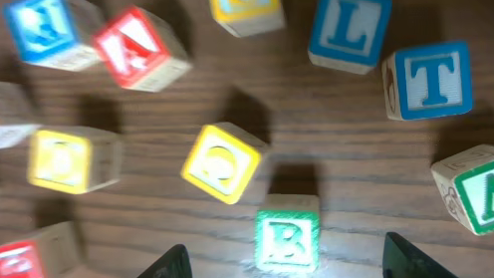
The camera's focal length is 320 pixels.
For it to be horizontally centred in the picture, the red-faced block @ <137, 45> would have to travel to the right.
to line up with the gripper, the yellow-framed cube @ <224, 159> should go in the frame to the right.
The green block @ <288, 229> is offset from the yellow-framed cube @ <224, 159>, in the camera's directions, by 3 cm right, 3 cm down and 0 cm back.
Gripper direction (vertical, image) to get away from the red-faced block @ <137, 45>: down.
